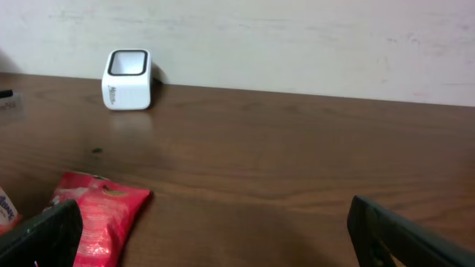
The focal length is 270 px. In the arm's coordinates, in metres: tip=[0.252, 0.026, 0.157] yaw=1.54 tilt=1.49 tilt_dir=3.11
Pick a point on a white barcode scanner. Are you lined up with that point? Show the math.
White barcode scanner: pixel (126, 79)
Spot straight below the gripper: below the image
Gap right in the image ≈ -0.154 m
Gap up in the image ≈ 0.391 m
Image right, in the arm's axes = (cos(yaw), sin(yaw)) = (cos(1.54), sin(1.54)) = (0.031, 1.000)
Image up, in the arm's axes = (-sin(yaw), cos(yaw)) = (-1.000, 0.031)
Move = gap right × image right + gap up × image up = -0.154 × (0.031, 1.000) + 0.391 × (-1.000, 0.031) = (-0.396, -0.142) m
Target = tip + move = (0.252, 0.026) + (-0.396, -0.142) = (-0.144, -0.116) m
Distance to move = √((-0.396)² + (-0.142)²) = 0.421 m
Lined up (within 0.02 m)? 0.421 ≥ 0.02, so no
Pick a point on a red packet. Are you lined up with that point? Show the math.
Red packet: pixel (110, 201)
Spot straight below the gripper: below the image
Gap right in the image ≈ -0.103 m
Gap up in the image ≈ 0.133 m
Image right, in the arm's axes = (cos(yaw), sin(yaw)) = (cos(1.54), sin(1.54)) = (0.031, 1.000)
Image up, in the arm's axes = (-sin(yaw), cos(yaw)) = (-1.000, 0.031)
Move = gap right × image right + gap up × image up = -0.103 × (0.031, 1.000) + 0.133 × (-1.000, 0.031) = (-0.136, -0.099) m
Target = tip + move = (0.252, 0.026) + (-0.136, -0.099) = (0.116, -0.073) m
Distance to move = √((-0.136)² + (-0.099)²) = 0.168 m
Lined up (within 0.02 m)? 0.168 ≥ 0.02, so no
